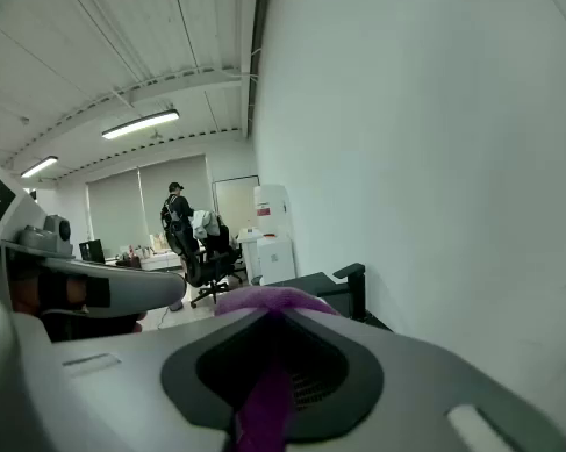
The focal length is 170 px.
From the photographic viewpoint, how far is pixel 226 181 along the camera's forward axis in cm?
337.2

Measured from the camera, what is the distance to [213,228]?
2282mm

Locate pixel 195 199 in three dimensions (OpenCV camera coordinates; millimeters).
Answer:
(-1930, -588, 3638)

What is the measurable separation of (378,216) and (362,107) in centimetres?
31.1

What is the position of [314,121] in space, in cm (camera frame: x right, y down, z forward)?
(14.0, -47.0, 71.1)

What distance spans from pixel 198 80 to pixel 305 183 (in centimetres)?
199.9

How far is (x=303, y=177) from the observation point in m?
0.98

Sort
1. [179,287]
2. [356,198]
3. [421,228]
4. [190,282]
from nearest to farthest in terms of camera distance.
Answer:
1. [179,287]
2. [421,228]
3. [356,198]
4. [190,282]

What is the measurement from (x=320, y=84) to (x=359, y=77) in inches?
10.37

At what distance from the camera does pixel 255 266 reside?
85.18 inches

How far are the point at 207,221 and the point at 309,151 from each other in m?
1.83

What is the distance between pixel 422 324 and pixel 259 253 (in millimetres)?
1229

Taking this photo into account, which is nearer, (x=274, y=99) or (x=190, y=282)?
(x=274, y=99)

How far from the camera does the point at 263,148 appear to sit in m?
2.17

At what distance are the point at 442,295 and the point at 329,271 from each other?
583mm

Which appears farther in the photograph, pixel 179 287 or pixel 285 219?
pixel 285 219

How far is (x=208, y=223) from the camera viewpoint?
225.4cm

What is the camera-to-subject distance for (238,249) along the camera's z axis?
103.86 inches

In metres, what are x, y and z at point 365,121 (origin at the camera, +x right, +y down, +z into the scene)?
(0.227, -0.288, 0.413)

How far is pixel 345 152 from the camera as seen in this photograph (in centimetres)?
54.5

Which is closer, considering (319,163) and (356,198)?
(356,198)

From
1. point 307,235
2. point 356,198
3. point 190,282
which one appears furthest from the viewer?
point 190,282

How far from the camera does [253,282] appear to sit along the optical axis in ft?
6.78
